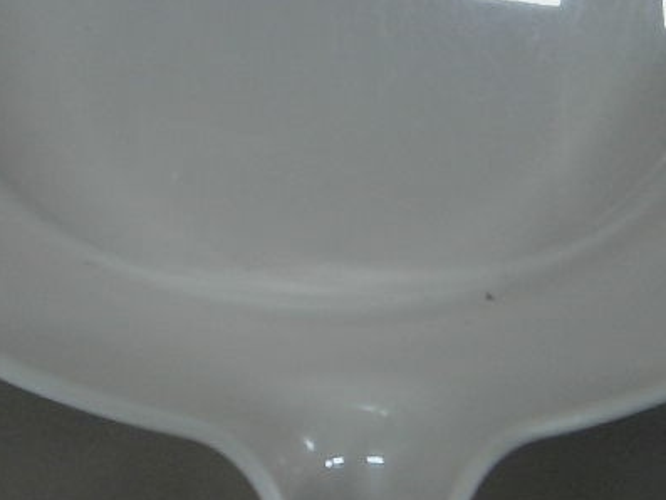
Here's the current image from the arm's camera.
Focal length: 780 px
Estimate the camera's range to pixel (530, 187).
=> Close to 18.3cm.
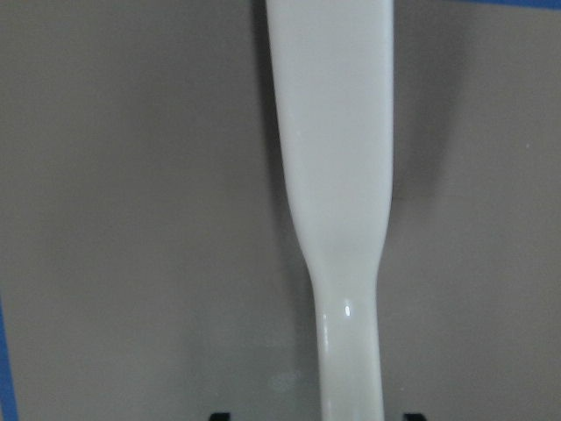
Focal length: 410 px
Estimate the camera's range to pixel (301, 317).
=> Close to 22.1cm.
